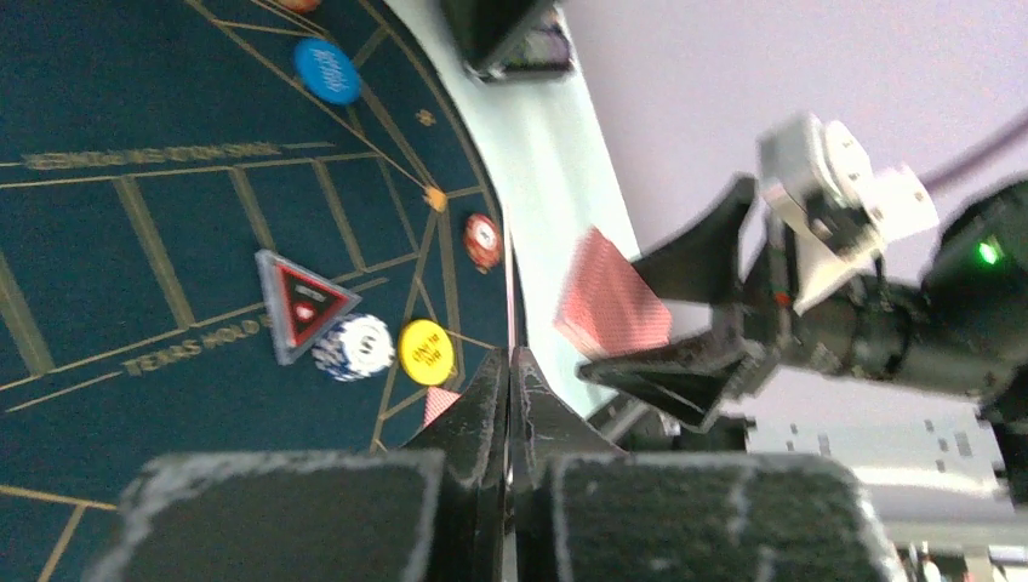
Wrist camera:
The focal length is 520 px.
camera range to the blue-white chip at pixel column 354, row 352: 0.33m
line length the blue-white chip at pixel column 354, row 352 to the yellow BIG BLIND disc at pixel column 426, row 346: 0.09m
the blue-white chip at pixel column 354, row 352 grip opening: 0.05m
